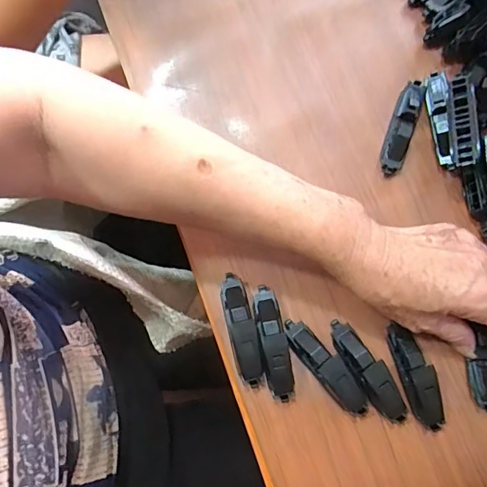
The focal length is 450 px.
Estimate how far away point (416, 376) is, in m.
0.312
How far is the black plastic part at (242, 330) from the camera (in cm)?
32.6
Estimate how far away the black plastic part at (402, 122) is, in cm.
36.1
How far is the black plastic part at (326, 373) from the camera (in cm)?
32.2
